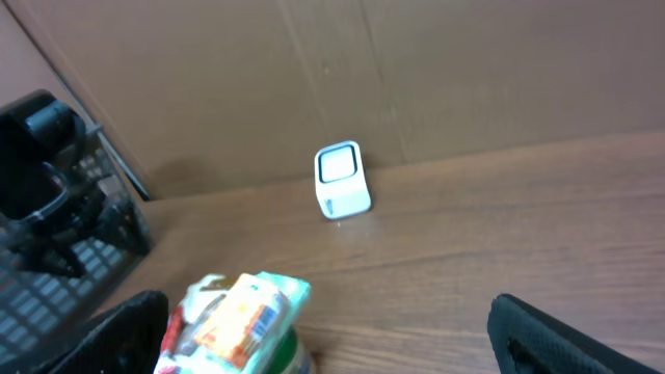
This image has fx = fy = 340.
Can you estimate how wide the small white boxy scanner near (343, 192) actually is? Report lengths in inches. 3.5 in.
